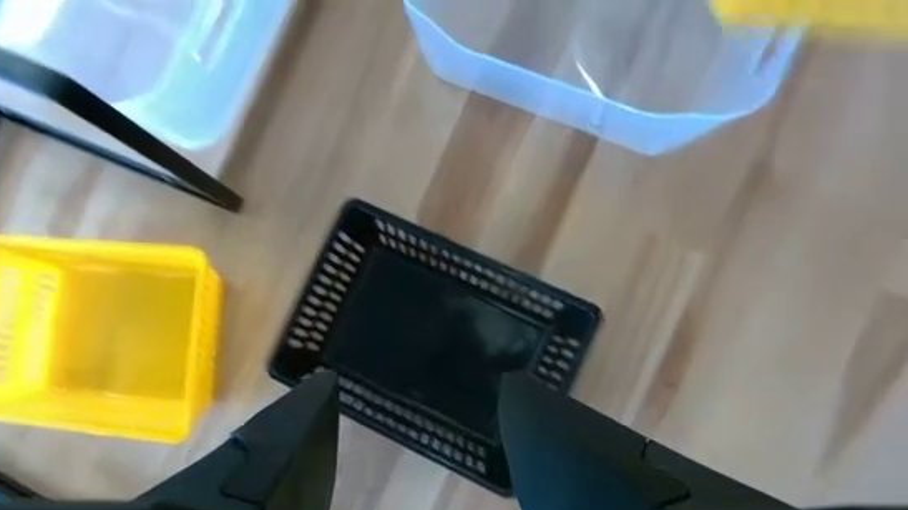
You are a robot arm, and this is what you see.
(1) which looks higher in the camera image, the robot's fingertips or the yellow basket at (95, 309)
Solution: The yellow basket at (95, 309).
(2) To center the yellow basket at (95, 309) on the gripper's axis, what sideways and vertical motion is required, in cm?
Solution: Left 21.8 cm, then down 8.1 cm.
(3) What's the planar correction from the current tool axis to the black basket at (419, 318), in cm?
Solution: Right 1.4 cm, then down 7.5 cm.
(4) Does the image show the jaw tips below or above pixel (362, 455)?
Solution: Above.
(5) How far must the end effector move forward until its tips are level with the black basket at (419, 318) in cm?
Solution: 23.5 cm.
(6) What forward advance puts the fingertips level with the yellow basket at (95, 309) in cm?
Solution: 26.5 cm.
